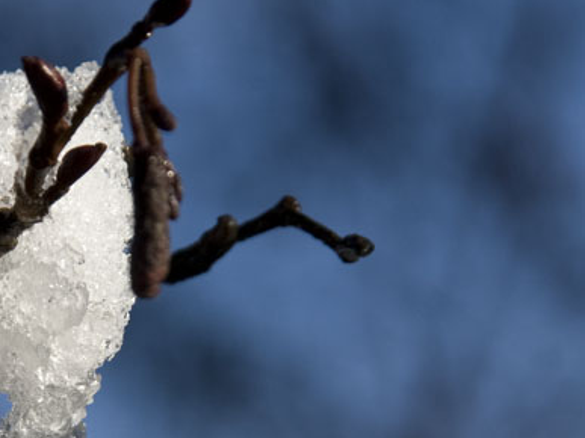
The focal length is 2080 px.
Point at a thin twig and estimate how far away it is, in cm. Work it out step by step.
Position in the image: (260, 225)
Edges: (173, 254), (363, 234)
Span in the image = √((363 − 173)² + (254 − 234)²) = 191 px
Real span ≈ 1.9 cm
Distance = focal length × real span / span in the image = 2080 × 1.9 / 191 = 20.7 cm
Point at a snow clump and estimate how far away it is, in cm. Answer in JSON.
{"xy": [21, 286], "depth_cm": 21.0}
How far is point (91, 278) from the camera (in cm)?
21.1
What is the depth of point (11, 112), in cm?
20.1
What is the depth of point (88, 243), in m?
0.211
